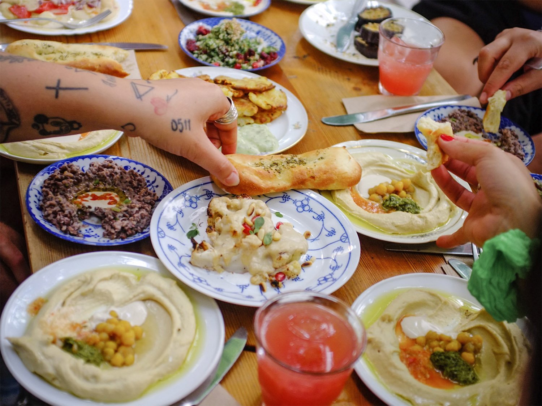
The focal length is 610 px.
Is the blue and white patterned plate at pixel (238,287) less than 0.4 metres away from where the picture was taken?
No.

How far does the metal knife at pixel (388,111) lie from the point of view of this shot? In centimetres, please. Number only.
87.1

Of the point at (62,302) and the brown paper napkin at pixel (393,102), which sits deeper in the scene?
brown paper napkin at pixel (393,102)

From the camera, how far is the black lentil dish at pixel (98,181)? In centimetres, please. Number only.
67.2

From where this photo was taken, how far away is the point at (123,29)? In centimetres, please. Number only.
97.3

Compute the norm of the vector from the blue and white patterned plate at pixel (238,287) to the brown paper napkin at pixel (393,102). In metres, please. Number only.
0.449

